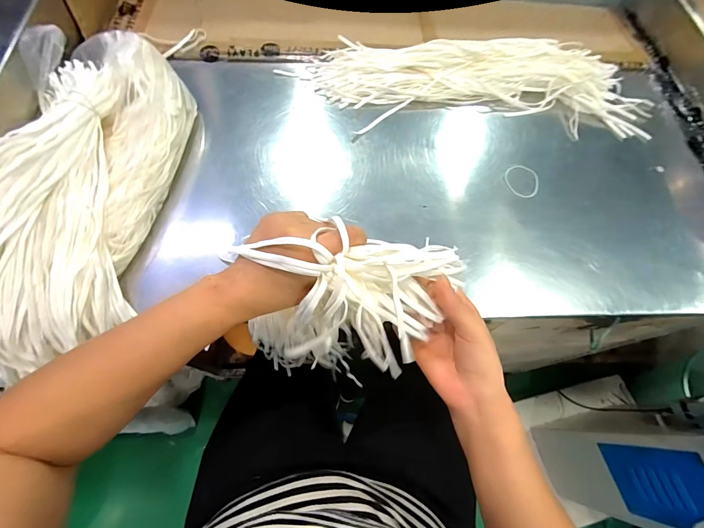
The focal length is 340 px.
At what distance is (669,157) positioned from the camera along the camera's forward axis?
569mm

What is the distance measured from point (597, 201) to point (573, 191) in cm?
3.8

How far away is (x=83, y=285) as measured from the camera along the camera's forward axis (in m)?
0.405

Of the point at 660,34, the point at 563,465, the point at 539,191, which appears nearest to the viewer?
the point at 539,191

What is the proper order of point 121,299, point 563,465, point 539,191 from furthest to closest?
point 563,465
point 539,191
point 121,299

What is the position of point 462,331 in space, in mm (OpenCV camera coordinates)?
(97, 59, 302)

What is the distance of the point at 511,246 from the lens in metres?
0.495

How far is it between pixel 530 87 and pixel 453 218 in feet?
1.016

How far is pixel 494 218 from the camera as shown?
508mm

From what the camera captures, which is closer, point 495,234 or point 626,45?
point 495,234

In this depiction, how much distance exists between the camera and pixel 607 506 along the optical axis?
925 mm

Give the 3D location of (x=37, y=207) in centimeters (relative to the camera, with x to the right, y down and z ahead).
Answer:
(-36.9, -6.6, 40.3)

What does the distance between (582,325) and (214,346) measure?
91.2cm

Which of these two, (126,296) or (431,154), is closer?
(126,296)

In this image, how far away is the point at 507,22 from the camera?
74.2cm

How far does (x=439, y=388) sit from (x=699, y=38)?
802 mm

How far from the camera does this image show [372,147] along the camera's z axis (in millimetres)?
557

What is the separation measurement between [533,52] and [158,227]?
0.685 meters

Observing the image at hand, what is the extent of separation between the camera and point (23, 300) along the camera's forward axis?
0.380 meters

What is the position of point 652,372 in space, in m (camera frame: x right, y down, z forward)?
(0.929, 0.336, 1.061)

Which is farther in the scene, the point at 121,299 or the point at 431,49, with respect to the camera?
the point at 431,49

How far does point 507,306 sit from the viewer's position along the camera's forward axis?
0.490 m

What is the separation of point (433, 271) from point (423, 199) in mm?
237
